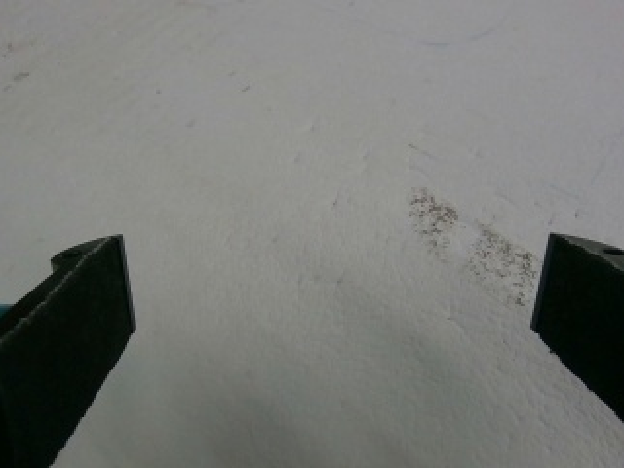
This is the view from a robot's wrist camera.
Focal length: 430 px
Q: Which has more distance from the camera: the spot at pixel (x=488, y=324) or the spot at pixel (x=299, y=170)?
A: the spot at pixel (x=299, y=170)
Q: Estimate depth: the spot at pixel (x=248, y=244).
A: approximately 157 mm
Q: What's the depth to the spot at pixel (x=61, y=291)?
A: approximately 68 mm
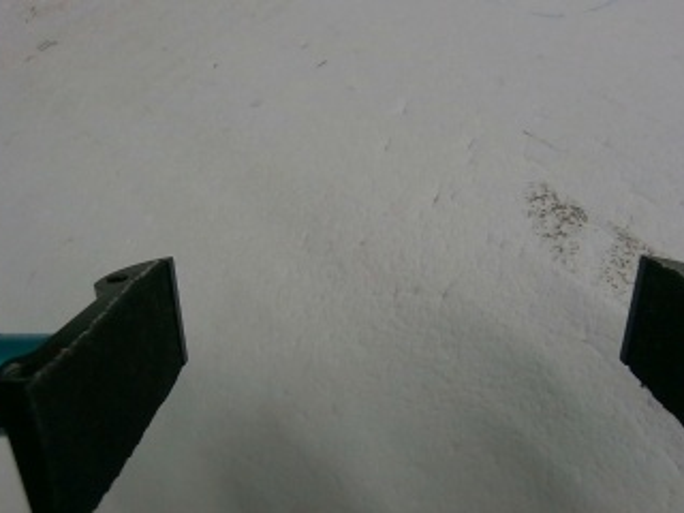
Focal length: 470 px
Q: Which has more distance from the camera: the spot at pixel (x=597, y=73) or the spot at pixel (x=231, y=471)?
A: the spot at pixel (x=597, y=73)
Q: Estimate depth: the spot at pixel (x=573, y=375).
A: approximately 115 mm
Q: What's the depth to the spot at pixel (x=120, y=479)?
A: approximately 112 mm
